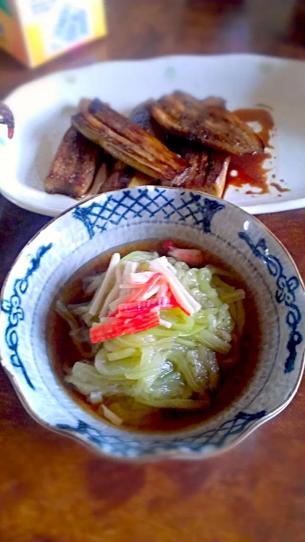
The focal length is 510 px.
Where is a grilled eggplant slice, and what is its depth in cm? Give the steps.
Position in the image: (130, 143)
Edge pixels: (78, 113), (185, 177)
Apparent size = √((185 - 78)² + (177 - 113)²) = 125 px
Actual size ≈ 7.5 cm
Distance = focal length · actual size / apparent size = 510 · 7.5 / 125 = 30.6 cm
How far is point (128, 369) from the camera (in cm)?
21.7
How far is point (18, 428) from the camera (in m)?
0.219
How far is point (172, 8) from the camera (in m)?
0.448
